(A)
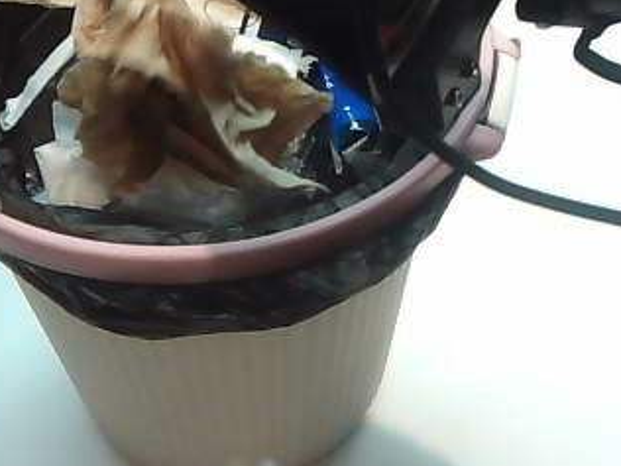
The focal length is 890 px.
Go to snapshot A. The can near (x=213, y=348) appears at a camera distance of fifteen inches.
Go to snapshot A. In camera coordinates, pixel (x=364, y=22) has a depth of nine inches.
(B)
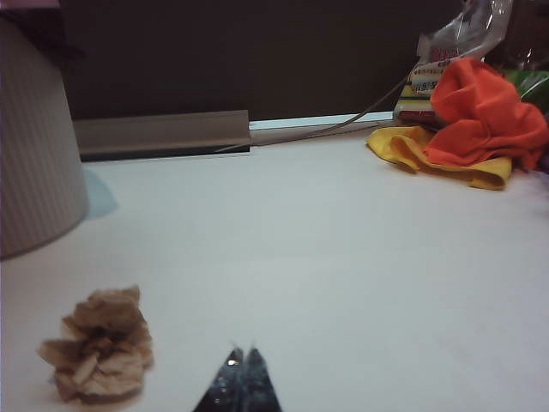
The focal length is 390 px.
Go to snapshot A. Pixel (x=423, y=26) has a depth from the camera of nine inches.
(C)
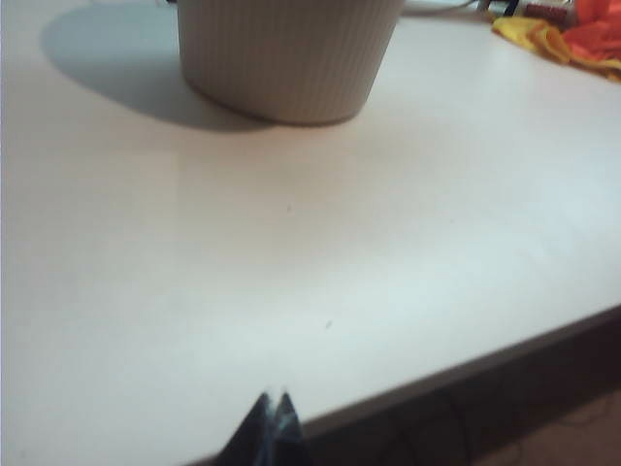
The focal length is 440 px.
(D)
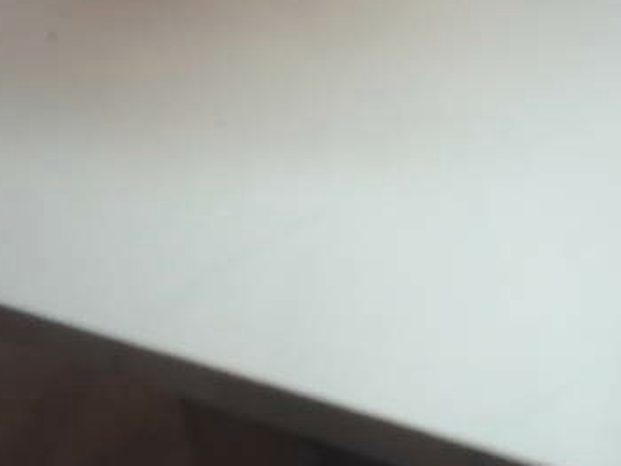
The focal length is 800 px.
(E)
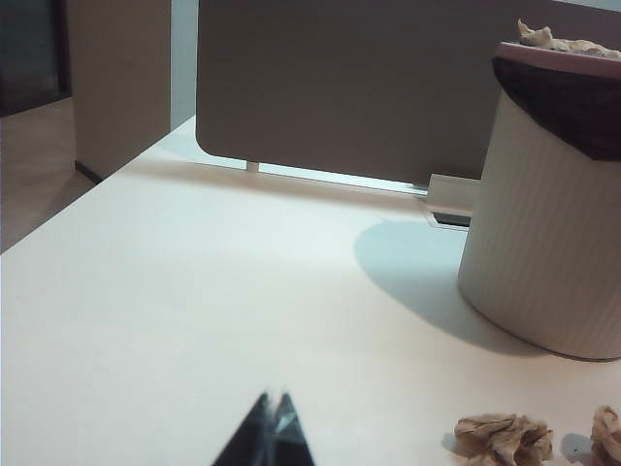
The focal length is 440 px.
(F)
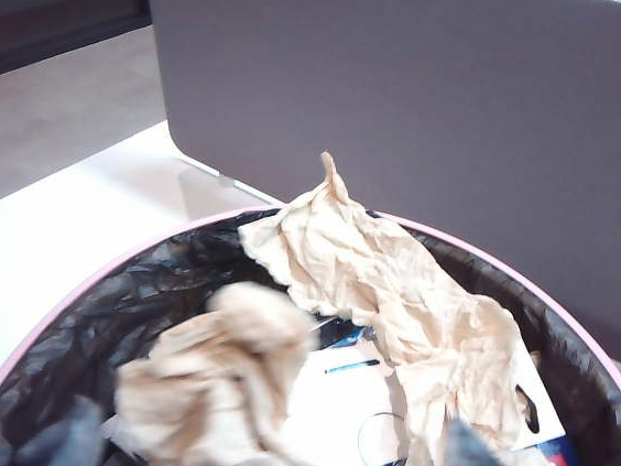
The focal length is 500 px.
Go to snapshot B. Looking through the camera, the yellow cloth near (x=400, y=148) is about twenty-four inches away.
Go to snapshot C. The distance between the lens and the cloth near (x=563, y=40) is thirty inches.
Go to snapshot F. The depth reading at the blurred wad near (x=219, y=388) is six inches.
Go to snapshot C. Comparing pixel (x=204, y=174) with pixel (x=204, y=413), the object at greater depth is pixel (x=204, y=174).
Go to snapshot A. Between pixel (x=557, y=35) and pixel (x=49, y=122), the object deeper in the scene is pixel (x=557, y=35).
